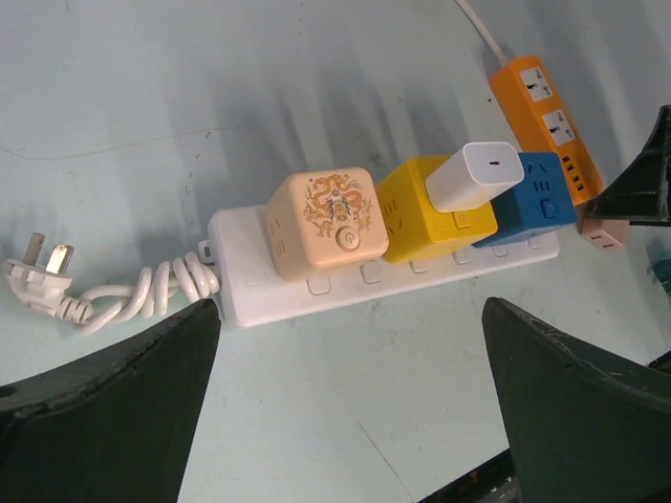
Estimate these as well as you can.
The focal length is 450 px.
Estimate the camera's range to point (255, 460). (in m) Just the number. 0.298
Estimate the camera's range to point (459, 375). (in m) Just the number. 0.370
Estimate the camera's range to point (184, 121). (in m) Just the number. 0.333
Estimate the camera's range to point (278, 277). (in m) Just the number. 0.299
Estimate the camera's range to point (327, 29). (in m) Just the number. 0.400
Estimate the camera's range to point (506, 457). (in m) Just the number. 0.370
